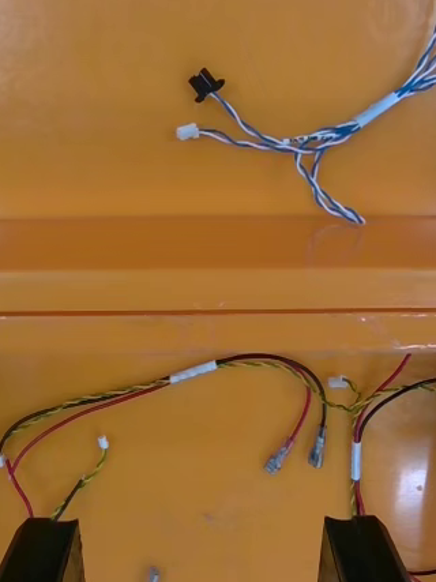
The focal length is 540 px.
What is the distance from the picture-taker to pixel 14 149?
22.9cm

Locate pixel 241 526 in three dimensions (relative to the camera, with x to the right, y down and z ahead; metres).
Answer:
(0.013, 0.129, 0.299)

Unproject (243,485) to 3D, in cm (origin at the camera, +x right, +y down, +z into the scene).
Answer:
(1.3, 10.4, 29.0)

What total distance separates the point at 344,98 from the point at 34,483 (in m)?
0.244

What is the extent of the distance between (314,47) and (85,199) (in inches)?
4.62

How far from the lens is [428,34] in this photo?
219 millimetres

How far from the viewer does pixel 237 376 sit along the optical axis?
0.269 metres

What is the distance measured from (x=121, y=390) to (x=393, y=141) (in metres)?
0.172

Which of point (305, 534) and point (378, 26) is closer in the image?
point (378, 26)

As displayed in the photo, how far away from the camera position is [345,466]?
0.288 meters

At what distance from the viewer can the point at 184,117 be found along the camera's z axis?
0.227 meters

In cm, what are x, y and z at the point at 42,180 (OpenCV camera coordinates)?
(-7.7, -4.9, 23.4)

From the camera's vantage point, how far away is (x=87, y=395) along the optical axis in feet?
0.882

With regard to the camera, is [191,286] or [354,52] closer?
[191,286]

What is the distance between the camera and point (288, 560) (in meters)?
0.308

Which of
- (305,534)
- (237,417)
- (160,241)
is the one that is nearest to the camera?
(160,241)

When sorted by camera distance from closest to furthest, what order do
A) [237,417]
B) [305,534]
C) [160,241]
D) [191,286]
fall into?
[191,286]
[160,241]
[237,417]
[305,534]

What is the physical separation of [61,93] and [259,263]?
0.113 meters

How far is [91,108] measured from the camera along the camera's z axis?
0.224 meters

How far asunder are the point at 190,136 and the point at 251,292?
7.9cm

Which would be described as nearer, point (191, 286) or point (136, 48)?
point (191, 286)

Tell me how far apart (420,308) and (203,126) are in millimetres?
115

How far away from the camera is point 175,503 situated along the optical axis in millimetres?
292
